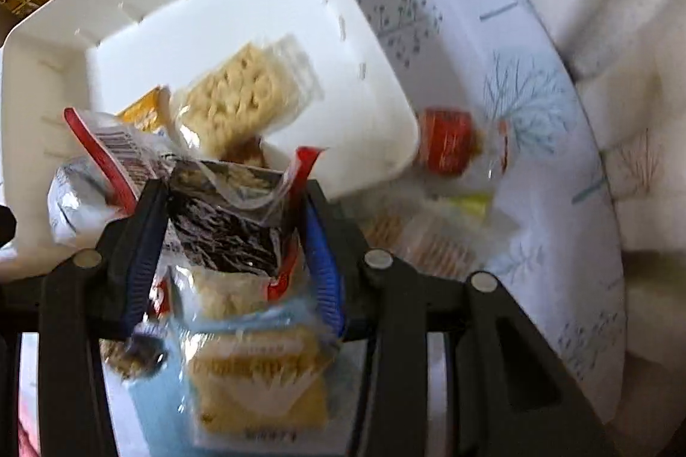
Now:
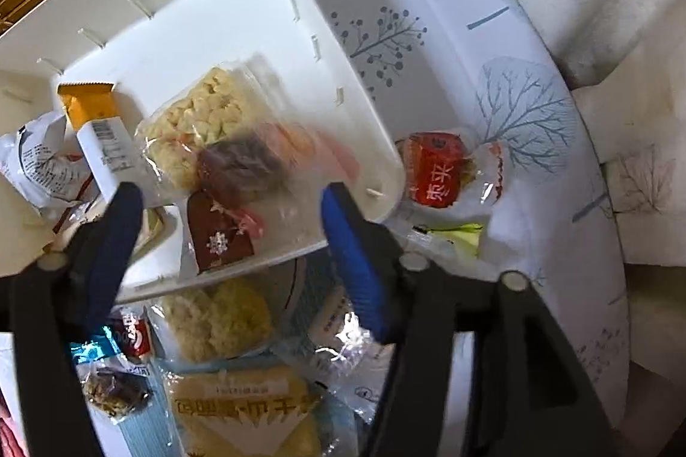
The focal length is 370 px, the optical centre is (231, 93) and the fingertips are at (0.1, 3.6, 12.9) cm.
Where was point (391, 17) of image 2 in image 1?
[411, 5]
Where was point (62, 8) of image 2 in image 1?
out of view
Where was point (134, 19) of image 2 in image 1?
out of view
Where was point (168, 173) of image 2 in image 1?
[201, 138]
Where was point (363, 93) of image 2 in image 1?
[389, 70]
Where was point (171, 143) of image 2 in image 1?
[204, 111]
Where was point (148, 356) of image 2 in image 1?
[167, 316]
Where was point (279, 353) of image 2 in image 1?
[296, 312]
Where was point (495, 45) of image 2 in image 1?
[504, 35]
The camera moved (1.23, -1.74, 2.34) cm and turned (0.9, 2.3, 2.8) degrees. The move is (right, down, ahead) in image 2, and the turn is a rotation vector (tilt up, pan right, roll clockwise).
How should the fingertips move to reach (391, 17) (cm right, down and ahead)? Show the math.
Same point in image 1: (411, 5)
Lens distortion: too large to triangulate
Estimated depth ≈ 26.2 cm
Right of the camera ≈ 12.4 cm
Down from the camera ≈ -5.9 cm
Offset = (right, down, depth) − fingertips = (12.4, -5.9, 26.2) − (0.1, 3.6, 12.9) = (12.3, -9.5, 13.3) cm
Is that point where the fingertips would close? no
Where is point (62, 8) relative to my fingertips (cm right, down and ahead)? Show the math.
Same point in image 1: out of view, so can't triangulate
Estimated depth ≈ 29.3 cm
Right of the camera ≈ -14.8 cm
Down from the camera ≈ -7.4 cm
Offset = (right, down, depth) − fingertips = (-14.8, -7.4, 29.3) − (0.1, 3.6, 12.9) = (-14.9, -11.0, 16.4) cm
Is that point where the fingertips would close? no
